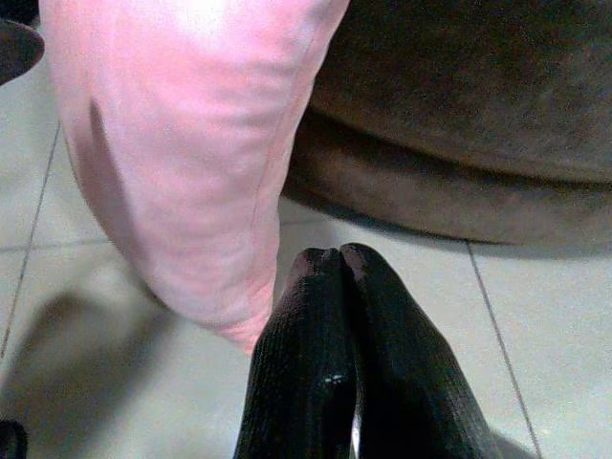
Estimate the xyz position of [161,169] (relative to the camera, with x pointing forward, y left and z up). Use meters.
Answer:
(0.221, 0.082, 0.033)

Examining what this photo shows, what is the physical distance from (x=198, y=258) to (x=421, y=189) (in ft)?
0.717

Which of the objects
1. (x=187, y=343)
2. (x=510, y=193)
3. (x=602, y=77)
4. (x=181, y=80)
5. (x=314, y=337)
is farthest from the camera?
(x=187, y=343)

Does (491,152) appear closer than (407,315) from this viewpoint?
No

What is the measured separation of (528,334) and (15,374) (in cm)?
62.2

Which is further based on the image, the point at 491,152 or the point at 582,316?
the point at 582,316

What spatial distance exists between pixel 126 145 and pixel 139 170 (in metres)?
0.016

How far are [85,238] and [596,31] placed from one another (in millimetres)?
573

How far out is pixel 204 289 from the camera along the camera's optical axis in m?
0.328

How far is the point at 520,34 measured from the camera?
0.209 meters

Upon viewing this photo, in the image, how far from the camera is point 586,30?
198 millimetres

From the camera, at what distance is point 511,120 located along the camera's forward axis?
0.255 meters

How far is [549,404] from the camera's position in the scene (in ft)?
1.444

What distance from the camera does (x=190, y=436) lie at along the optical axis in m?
0.425

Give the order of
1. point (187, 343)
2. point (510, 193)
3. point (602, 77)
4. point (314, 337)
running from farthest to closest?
point (187, 343) → point (510, 193) → point (602, 77) → point (314, 337)

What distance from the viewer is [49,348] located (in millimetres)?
470

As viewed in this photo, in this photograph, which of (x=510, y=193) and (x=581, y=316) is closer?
(x=510, y=193)

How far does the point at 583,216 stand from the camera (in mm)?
364

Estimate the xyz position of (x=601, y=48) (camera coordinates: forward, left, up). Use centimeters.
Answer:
(20.4, -15.8, 9.5)

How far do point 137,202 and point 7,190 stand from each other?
1.495 ft

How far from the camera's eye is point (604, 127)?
0.802 feet

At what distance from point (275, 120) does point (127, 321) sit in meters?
0.388

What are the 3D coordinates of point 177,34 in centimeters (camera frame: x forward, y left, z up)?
(17.3, 5.7, 8.7)
